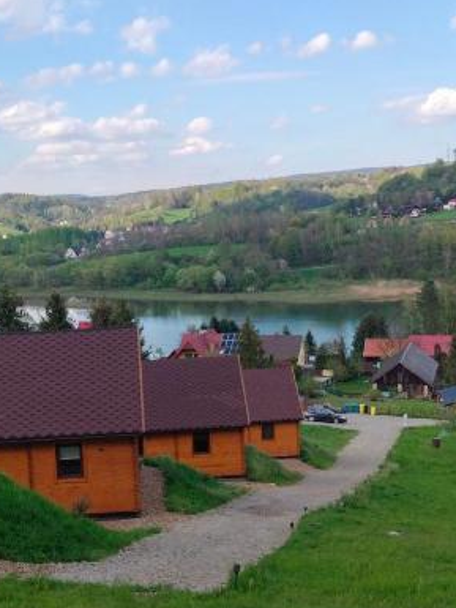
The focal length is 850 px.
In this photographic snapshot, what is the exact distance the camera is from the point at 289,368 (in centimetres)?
3870

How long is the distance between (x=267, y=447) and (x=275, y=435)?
0.64m

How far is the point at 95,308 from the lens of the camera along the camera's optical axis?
7117 cm

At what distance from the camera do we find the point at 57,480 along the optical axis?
22748 millimetres

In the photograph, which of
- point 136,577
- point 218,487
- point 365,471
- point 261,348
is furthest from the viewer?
point 261,348

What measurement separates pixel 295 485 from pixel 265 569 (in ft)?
51.8

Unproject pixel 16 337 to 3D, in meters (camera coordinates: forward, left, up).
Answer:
(25.36, 6.43, -1.02)

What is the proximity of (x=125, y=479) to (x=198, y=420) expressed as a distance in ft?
26.6

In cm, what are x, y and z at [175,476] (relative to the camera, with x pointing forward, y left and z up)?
(2618, 163, -540)

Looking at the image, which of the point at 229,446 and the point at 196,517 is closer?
the point at 196,517

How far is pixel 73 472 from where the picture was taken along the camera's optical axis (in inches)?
900

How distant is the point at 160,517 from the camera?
74.0 ft

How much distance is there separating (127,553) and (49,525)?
1.68 meters

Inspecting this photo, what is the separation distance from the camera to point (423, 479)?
32.1 metres

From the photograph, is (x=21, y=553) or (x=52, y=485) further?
(x=52, y=485)

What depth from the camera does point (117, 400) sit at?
23170 millimetres

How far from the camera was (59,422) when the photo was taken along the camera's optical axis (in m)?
22.8

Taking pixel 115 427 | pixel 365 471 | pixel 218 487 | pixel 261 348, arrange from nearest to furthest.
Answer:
pixel 115 427
pixel 218 487
pixel 365 471
pixel 261 348

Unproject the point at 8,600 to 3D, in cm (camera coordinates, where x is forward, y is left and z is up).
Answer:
(1193, 321, -435)

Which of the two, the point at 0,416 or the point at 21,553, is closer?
the point at 21,553

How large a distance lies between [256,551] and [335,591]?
4.28 meters

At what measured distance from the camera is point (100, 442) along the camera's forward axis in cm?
2278

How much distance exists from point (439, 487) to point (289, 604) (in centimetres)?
1906
